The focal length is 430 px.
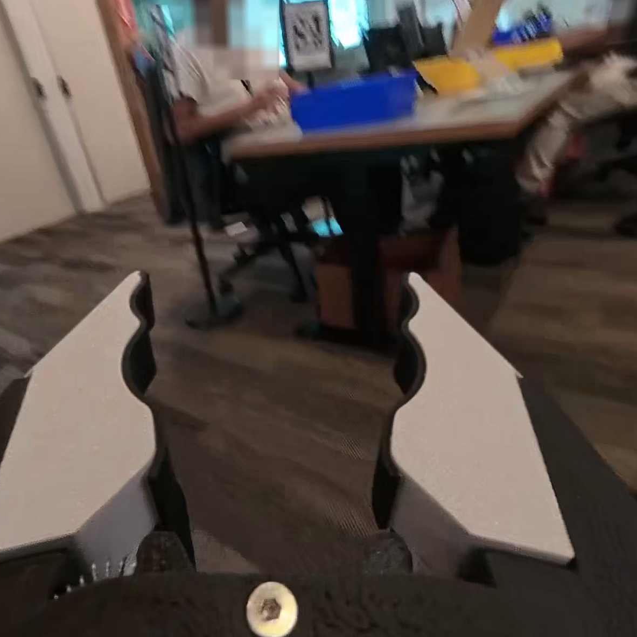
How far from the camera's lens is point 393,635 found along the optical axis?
0.050m

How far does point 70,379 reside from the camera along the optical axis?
8.5cm

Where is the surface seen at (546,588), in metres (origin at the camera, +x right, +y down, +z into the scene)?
(0.028, 0.034, 0.060)

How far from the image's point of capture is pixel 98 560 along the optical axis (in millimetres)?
62

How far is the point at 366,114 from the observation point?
3.688ft

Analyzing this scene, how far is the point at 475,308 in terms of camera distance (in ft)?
5.126

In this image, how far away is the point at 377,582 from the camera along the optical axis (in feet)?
0.179

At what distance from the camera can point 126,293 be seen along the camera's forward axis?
11.3 centimetres

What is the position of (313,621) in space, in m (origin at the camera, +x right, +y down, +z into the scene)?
(-0.001, 0.034, 0.050)

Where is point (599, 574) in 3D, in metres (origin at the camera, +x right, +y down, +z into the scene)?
(0.036, 0.033, 0.062)

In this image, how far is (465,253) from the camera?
1.875m

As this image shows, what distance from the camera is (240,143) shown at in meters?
1.188
